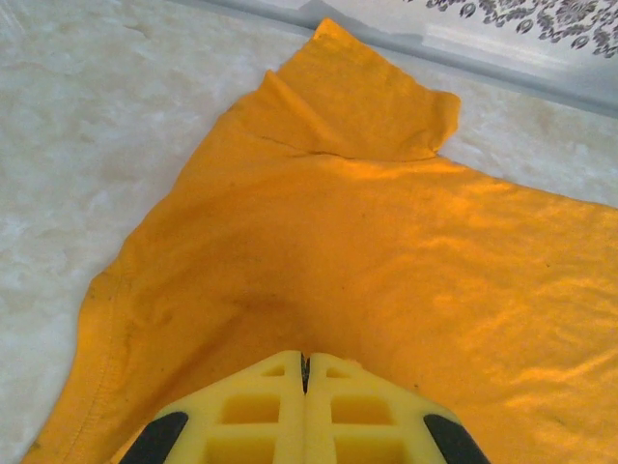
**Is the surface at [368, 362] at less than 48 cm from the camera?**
Yes.

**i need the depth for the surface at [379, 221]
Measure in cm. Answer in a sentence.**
The estimated depth of the surface at [379, 221] from the camera is 30.9 cm.

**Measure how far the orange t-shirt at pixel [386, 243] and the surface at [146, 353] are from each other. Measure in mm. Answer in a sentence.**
The distance from the orange t-shirt at pixel [386, 243] to the surface at [146, 353] is 192 mm.

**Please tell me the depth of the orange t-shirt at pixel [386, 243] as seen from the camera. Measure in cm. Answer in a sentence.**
The range from the camera to the orange t-shirt at pixel [386, 243] is 30.3 cm.

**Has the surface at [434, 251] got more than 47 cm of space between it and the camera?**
No.

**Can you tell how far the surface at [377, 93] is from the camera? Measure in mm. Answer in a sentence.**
Relative to the camera, the surface at [377, 93] sits at a depth of 358 mm.

